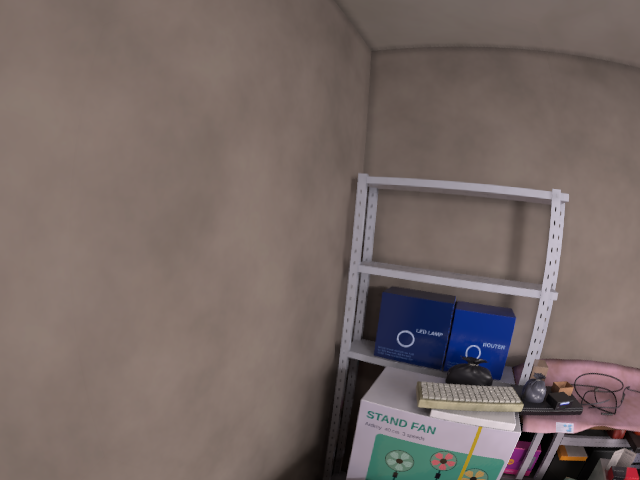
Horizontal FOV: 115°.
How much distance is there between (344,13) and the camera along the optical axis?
1.135 m

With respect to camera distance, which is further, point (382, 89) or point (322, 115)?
point (382, 89)

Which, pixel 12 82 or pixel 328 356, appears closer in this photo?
pixel 12 82

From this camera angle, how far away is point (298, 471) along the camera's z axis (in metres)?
1.253

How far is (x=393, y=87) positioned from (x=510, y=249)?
931mm

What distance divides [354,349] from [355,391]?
1.143ft

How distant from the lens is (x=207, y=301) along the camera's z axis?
0.703 metres

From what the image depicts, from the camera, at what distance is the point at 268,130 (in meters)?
0.829

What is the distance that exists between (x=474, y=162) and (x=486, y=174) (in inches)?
2.95

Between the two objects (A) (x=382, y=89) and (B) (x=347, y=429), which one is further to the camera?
(B) (x=347, y=429)

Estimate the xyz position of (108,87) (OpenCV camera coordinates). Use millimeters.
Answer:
(-357, -258, 415)

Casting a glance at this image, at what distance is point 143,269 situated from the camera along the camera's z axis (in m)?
0.540

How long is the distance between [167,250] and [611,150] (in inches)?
65.83

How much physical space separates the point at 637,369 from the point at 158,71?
202.9 cm

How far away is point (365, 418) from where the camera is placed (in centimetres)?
94.6

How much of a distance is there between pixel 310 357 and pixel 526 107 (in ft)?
4.680

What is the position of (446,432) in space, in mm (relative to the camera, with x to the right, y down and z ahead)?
(396, 602, 821)

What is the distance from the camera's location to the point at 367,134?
1.483 meters

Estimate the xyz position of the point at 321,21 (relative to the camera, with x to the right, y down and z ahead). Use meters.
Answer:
(0.006, -0.804, 0.987)

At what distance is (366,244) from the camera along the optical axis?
1461 millimetres

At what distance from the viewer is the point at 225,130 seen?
27.07 inches

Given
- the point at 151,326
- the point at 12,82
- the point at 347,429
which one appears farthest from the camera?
the point at 347,429

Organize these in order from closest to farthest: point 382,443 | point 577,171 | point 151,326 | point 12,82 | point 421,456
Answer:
point 12,82
point 151,326
point 421,456
point 382,443
point 577,171
